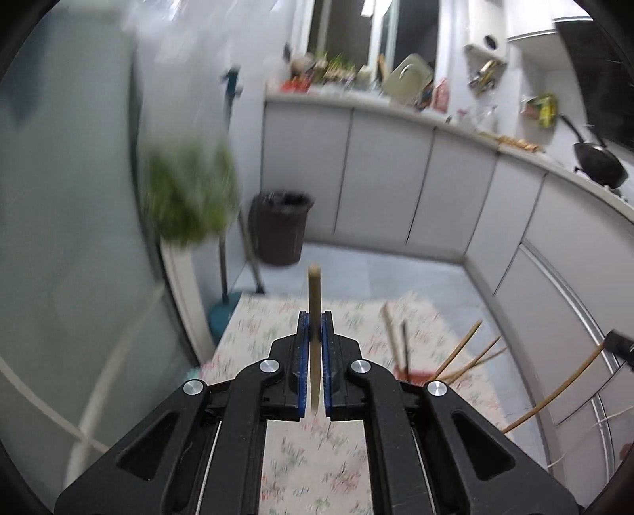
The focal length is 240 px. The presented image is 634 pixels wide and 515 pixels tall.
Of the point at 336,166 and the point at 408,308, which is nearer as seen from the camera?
the point at 408,308

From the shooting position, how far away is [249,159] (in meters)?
0.928

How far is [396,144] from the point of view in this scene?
1.008 metres

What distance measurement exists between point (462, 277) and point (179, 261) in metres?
1.377

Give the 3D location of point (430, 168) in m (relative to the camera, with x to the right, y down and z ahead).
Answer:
(0.556, -0.443, 1.052)

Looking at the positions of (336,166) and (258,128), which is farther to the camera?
(336,166)

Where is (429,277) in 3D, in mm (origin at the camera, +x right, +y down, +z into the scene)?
(599, 99, 1202)

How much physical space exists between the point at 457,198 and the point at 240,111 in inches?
43.40

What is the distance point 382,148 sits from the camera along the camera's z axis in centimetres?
102.7

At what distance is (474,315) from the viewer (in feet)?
3.188

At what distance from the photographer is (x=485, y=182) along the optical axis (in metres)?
1.038

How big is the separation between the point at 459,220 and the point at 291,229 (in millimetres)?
918

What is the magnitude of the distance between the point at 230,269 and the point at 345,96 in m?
1.225

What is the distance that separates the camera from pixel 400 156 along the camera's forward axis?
103.8 centimetres

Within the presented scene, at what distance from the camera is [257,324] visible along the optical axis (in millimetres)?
507

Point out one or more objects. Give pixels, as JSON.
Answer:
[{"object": "floral tablecloth", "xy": [275, 333]}, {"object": "bamboo chopstick", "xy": [314, 293]}]

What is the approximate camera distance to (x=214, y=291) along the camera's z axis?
794mm
